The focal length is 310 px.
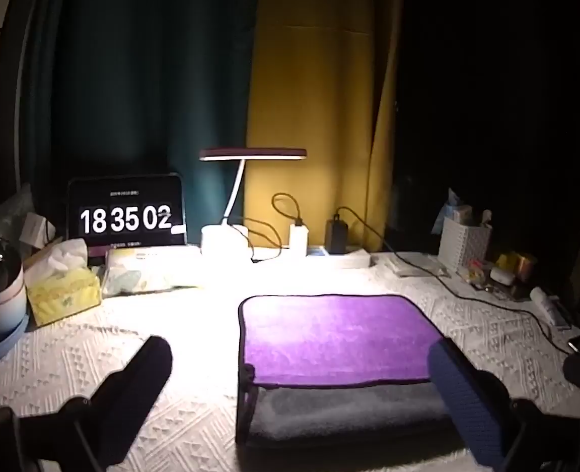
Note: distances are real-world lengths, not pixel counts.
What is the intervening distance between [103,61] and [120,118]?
0.461 feet

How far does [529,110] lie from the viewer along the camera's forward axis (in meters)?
0.689

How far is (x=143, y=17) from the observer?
1.576ft

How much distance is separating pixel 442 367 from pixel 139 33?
72.7cm

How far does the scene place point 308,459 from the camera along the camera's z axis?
0.745 feet

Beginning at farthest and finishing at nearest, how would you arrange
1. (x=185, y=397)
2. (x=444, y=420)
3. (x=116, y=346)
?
(x=116, y=346), (x=185, y=397), (x=444, y=420)

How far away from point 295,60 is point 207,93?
0.185 meters

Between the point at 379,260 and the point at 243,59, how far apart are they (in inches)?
21.19

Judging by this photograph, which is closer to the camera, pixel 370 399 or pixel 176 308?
pixel 370 399

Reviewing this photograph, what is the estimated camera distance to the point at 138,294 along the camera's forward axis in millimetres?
467

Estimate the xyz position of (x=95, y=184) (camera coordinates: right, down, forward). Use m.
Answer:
(-0.393, -0.109, 0.529)

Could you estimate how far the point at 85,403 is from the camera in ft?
0.199

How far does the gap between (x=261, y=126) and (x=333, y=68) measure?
18.8 cm

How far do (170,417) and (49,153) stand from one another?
611mm

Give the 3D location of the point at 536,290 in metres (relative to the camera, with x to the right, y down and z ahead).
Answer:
(0.523, 0.108, 0.492)

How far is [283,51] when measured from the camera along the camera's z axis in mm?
532

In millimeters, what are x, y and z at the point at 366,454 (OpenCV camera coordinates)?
(71, 204, 230)

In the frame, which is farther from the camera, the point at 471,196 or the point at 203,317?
the point at 471,196

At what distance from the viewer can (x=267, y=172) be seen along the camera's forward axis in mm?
640

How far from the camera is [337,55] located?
1.739 ft

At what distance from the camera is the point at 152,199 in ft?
1.908

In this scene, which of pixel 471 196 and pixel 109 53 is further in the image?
pixel 471 196

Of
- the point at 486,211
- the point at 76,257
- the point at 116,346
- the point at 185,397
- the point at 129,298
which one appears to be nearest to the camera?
the point at 185,397
